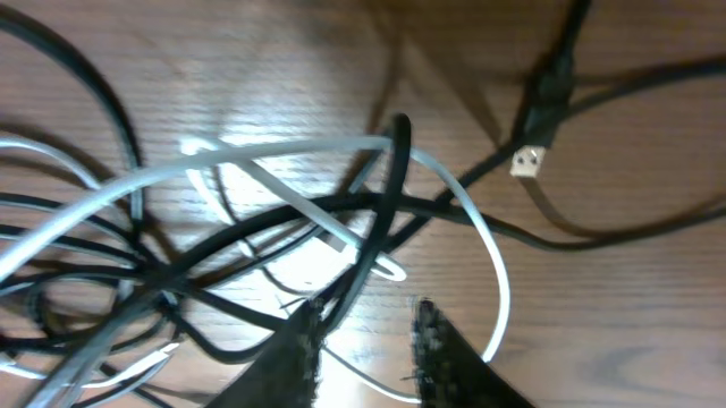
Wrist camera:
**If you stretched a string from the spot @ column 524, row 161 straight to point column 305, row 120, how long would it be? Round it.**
0.08 metres

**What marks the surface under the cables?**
The brown surface has a wood-grain look with streaks and a bright glare.

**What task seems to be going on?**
The gripper seems to be handling or untangling a jumble of cables.

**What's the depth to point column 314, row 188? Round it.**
0.15 metres

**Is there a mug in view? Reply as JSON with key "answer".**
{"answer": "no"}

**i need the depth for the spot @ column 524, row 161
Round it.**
0.14 metres

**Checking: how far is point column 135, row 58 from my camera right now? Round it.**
0.12 metres

